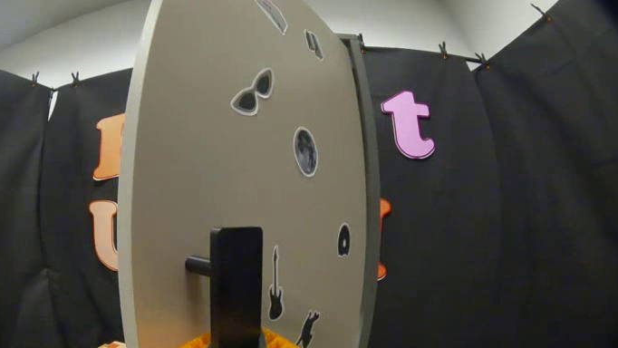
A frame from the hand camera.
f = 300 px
Operator: Is distance camera to the spot at 333,0 smaller than 100 inches?
[A] No
[B] Yes
Robot: [B]
Operator: I'd like the distance from the camera to the spot at 53,78.
[A] 58 inches
[B] 113 inches
Robot: [A]
Operator: how far the spot at 333,0 from the spot at 53,78
[A] 39 inches
[B] 82 inches
Robot: [B]
Operator: Find the depth of the spot at 85,200.
[A] 17 inches
[B] 9 inches
[C] 33 inches
[D] 4 inches
Robot: [C]
Operator: distance from camera to the spot at 78,82?
[A] 60 inches
[B] 40 inches
Robot: [B]
Operator: distance camera the spot at 366,49
[A] 41 inches
[B] 27 inches
Robot: [A]
Operator: Estimate depth: the spot at 441,236.
[A] 35 inches
[B] 19 inches
Robot: [A]
Operator: Say the depth of the spot at 115,57.
[A] 41 inches
[B] 58 inches
Robot: [B]
